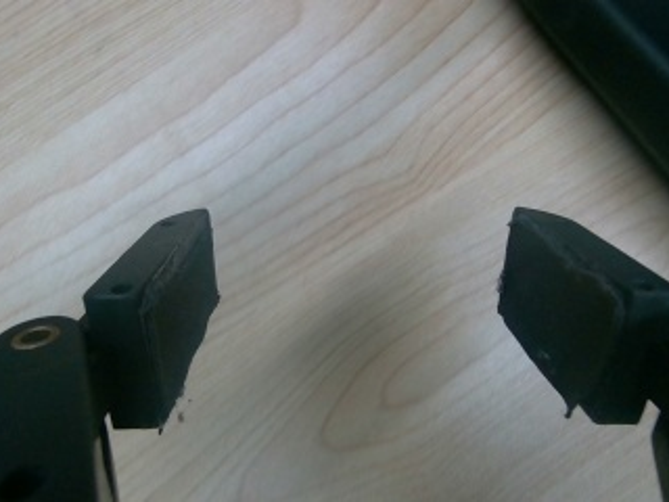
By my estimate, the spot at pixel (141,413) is 7.5 centimeters from the camera.
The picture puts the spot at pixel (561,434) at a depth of 13.3 centimeters.
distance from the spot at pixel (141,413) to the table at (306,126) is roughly 10.1 centimeters
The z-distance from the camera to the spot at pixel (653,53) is 12.2 centimeters.
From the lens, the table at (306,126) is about 14.7 centimeters away.
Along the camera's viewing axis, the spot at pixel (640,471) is 13.1 centimeters out.
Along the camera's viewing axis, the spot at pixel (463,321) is 13.8 centimeters out.
